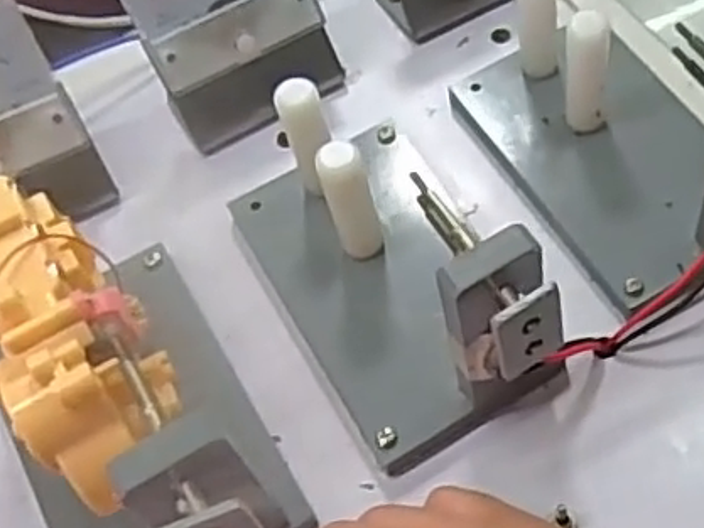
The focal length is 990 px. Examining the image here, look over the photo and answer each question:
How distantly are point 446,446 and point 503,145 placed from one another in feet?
0.39

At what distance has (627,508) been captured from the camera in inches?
11.67

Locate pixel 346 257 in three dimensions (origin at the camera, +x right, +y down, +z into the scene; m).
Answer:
(-0.001, -0.002, 0.347)

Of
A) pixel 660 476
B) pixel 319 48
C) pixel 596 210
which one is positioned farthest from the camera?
pixel 319 48

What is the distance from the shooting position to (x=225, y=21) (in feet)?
1.21

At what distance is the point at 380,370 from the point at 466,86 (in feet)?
0.39

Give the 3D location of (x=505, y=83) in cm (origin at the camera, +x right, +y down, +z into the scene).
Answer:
(5.9, -7.0, 37.5)

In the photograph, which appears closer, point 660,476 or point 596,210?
point 660,476

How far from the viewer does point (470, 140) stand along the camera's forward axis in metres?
0.38

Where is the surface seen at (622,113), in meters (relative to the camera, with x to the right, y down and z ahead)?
(0.100, -0.056, 0.357)

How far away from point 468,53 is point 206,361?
164mm

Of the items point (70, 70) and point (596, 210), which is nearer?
point (596, 210)

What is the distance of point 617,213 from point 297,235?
0.374ft

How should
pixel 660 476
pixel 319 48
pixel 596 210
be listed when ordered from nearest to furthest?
1. pixel 660 476
2. pixel 596 210
3. pixel 319 48

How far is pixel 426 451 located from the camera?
312mm

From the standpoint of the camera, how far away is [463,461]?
31.3 cm

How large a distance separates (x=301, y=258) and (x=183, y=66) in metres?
0.09

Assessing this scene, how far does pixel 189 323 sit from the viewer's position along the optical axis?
1.158 ft

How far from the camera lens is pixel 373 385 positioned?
12.76 inches

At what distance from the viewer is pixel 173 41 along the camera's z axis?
1.204 ft

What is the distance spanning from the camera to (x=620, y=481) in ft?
0.99
